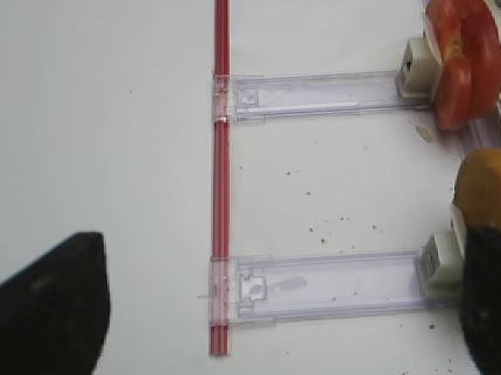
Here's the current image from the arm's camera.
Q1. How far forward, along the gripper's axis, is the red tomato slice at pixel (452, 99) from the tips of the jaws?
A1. 227 millimetres

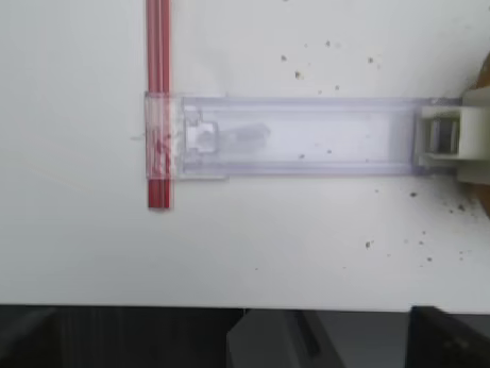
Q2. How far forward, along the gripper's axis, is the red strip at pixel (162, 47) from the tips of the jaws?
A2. 144 millimetres

